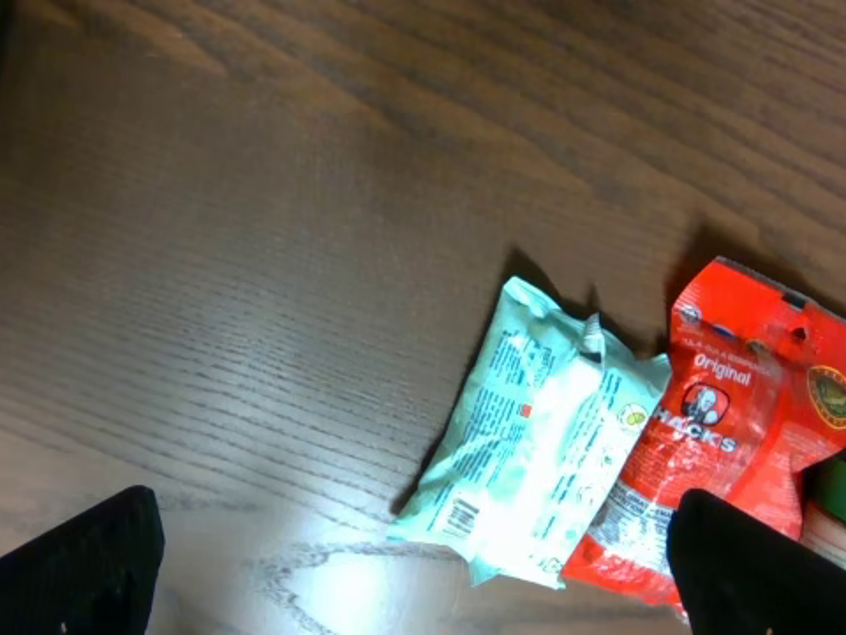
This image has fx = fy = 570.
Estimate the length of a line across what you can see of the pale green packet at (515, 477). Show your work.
Physical size ≈ 13.2 cm
Opposite edges: (470, 570), (594, 317)
Size in the image = √((594 - 470)² + (570 - 317)²) = 282 px
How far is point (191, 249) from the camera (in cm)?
24.6
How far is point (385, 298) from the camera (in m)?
0.254
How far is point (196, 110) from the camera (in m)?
0.235
